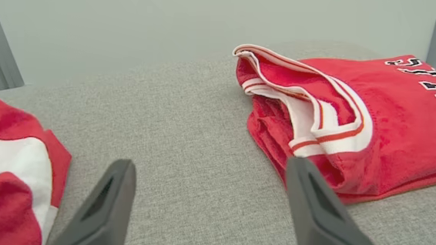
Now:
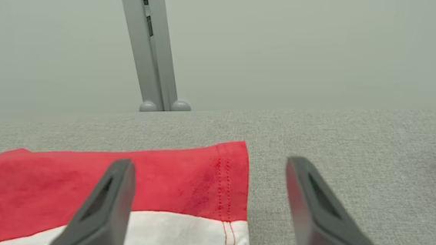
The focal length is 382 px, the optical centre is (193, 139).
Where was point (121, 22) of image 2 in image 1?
out of view
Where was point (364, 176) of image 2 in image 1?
[165, 112]
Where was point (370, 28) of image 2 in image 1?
out of view
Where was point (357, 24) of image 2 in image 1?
out of view
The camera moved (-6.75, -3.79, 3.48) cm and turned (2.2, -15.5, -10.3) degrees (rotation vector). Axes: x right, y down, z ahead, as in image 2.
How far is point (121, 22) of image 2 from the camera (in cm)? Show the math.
In image 1: out of view, so can't triangulate
Estimated depth ≈ 73.1 cm
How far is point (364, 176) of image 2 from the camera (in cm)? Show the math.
In image 1: (165, 112)
Lens distortion: small
With the camera's turn undone = (165, 112) rotated by (-2.2, 15.5, 10.3) degrees = (273, 131)
Disparity in x = 273 − 364 = -91 px
Pixels from centre = 273 − 193 = 80 px
Depth = (focal length × move right − pixels from centre × move ahead) / disparity = (382 × (-6.75) − 80 × 3.48) / (-91) = (-2578.5 − 278.4) / (-91) = -2856.9 / (-91) = 31.4 cm
